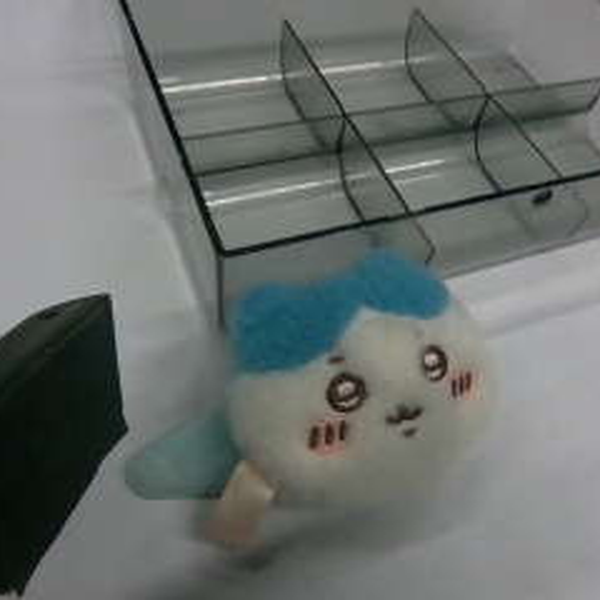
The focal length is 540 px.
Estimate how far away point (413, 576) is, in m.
0.130
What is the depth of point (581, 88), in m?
0.215
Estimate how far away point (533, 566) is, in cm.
13.5
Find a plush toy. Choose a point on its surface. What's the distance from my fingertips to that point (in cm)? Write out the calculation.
Where the fingertips would meet: at (361, 336), depth ≈ 11.4 cm
Plush toy: at (361, 393), depth ≈ 11.6 cm
Forward = object depth − fingertip depth = 11.6 − 11.4 = 0.2 cm
Right of the fingertips ≈ 0.0 cm
Down from the fingertips ≈ 1.2 cm
Distance = √(forward² + right² + down²) = √(0.2² + 0.0² + 1.2²) = 1.2 cm
